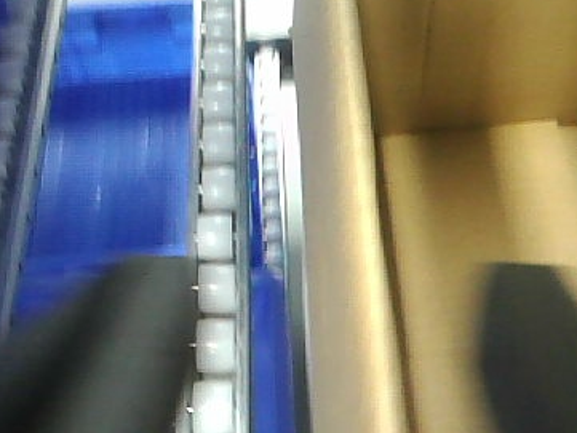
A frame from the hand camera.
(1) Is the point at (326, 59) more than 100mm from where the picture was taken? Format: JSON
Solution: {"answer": true}
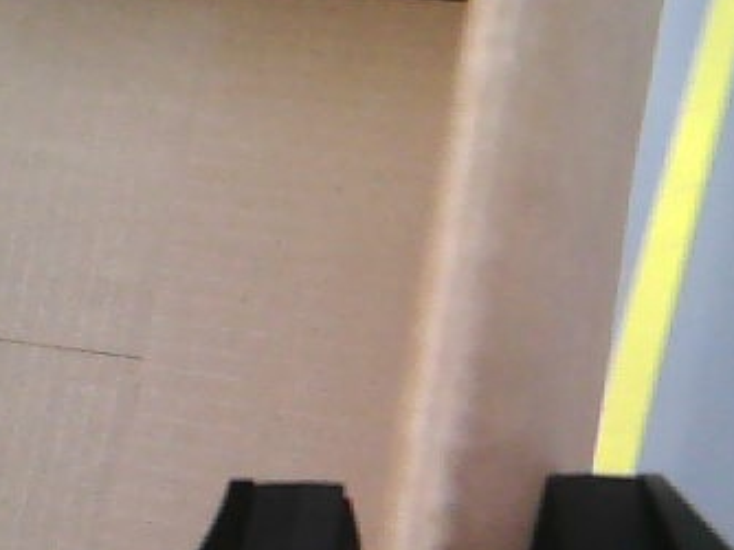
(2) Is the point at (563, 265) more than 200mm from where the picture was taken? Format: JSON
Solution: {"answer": false}
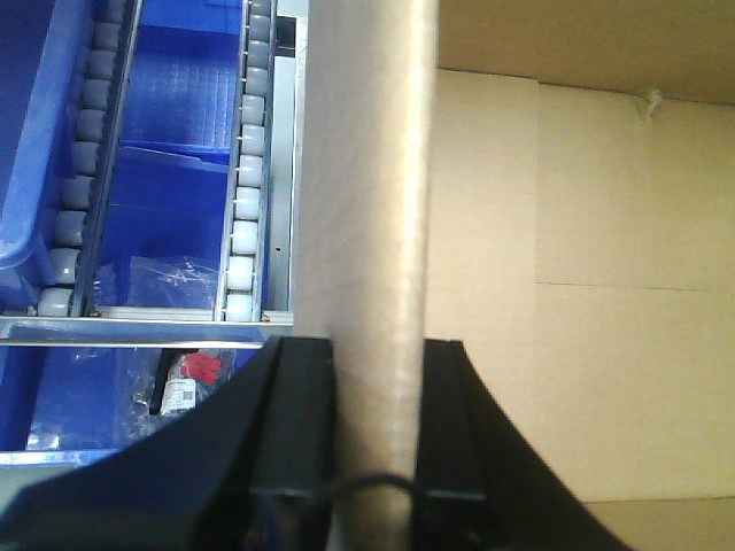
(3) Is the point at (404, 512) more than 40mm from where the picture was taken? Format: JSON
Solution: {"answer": true}
